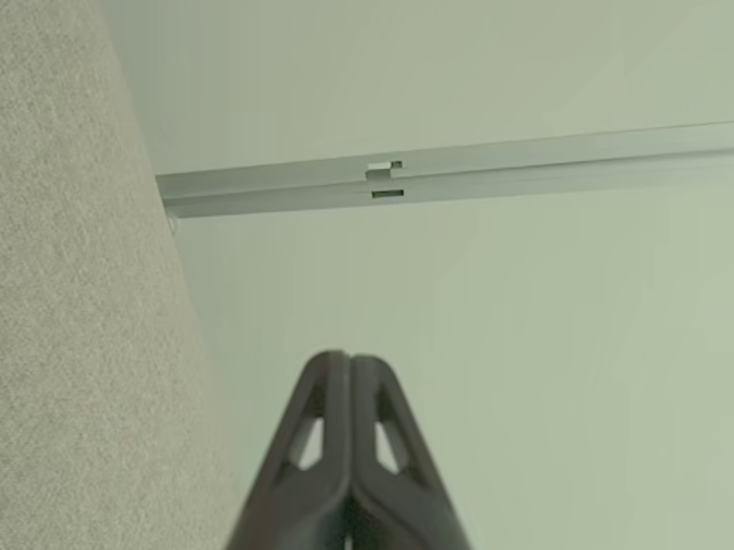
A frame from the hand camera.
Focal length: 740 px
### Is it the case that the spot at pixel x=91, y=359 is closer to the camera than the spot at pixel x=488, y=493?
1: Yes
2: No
1

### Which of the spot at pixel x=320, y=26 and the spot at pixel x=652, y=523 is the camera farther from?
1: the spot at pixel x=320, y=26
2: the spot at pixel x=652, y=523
2

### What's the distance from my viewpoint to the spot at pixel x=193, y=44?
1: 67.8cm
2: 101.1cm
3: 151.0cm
1

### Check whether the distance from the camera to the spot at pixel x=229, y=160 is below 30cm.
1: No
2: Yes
1

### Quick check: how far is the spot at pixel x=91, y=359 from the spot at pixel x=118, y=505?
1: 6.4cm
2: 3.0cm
1

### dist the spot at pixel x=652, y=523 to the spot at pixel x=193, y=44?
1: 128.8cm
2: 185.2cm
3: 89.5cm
3

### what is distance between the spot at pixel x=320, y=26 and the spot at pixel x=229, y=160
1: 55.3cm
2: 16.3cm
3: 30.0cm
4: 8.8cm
2

